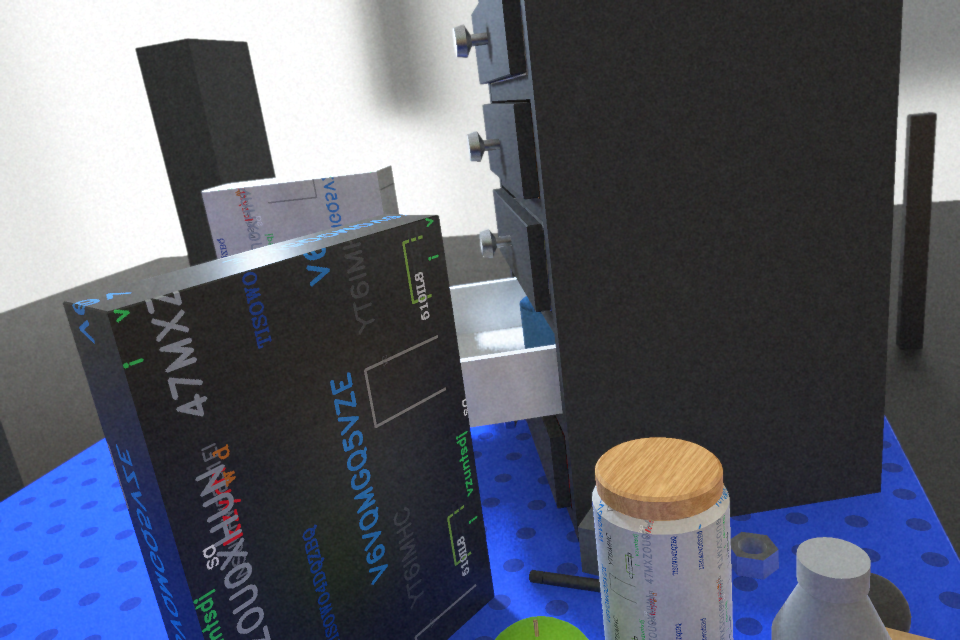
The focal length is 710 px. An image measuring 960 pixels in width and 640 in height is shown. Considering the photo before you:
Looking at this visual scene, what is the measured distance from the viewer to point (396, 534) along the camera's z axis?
18.09 inches

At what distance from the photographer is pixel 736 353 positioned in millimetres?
562

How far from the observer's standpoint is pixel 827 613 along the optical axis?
317 mm

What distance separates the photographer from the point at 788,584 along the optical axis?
1.703ft

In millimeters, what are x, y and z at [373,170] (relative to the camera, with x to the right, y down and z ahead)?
(-103, -144, 688)

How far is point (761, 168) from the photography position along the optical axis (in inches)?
20.50

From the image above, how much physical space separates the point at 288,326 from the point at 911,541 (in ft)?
1.614

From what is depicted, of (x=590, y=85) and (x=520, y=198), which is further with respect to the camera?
(x=520, y=198)

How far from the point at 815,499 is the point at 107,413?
1.788 feet

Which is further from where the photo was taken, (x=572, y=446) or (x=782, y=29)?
(x=572, y=446)

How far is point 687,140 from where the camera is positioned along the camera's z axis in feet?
1.673

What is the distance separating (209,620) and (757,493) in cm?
44.0

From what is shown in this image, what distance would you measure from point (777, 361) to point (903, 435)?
1582 mm

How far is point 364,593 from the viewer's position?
44.4 cm

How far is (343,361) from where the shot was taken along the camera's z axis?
41.3 centimetres

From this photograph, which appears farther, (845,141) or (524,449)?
(524,449)

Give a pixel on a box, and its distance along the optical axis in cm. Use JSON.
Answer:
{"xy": [296, 437], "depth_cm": 39.3}

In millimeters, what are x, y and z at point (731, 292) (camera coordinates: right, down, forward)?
(193, -21, 546)
